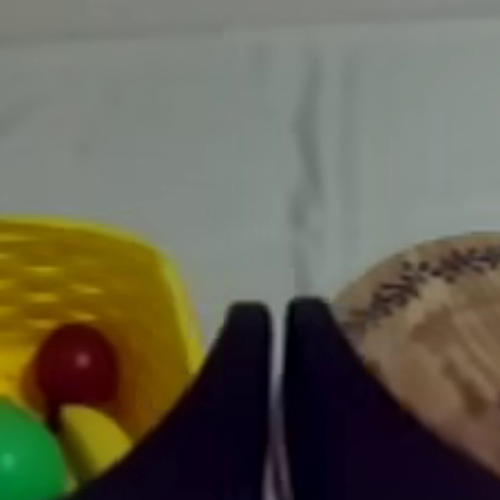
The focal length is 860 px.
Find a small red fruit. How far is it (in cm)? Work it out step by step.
Pixel: (76, 363)
Edges: (36, 372), (115, 359)
Span in the image = √((115 - 36)² + (372 - 359)²) = 80 px
True span ≈ 4.6 cm
Distance = focal length × true span / span in the image = 860 × 4.6 / 80 = 49.4 cm
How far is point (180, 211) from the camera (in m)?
0.61
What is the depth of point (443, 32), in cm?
78.0
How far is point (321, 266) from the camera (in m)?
0.58
